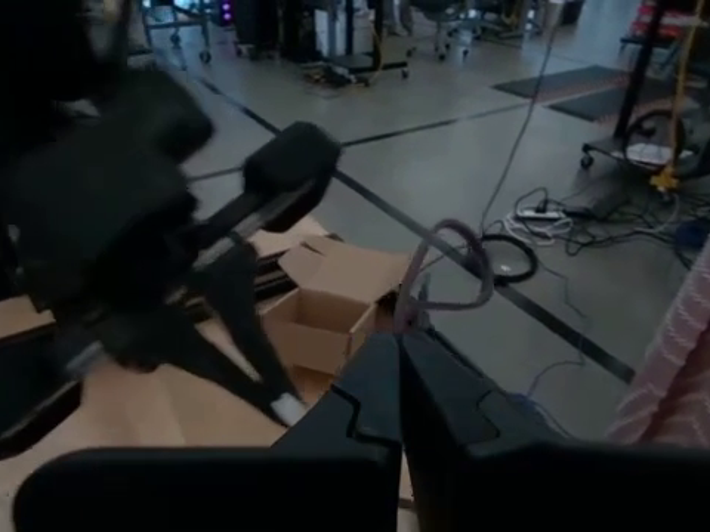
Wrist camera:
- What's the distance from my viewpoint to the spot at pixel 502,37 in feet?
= 18.4
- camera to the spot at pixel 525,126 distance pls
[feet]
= 11.0
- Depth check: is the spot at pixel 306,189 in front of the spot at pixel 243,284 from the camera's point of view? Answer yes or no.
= No.
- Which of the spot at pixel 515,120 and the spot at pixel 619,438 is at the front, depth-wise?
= spot at pixel 619,438
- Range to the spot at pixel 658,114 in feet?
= 8.2
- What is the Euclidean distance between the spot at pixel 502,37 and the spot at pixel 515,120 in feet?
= 9.0
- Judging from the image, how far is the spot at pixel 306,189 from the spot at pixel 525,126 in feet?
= 11.4
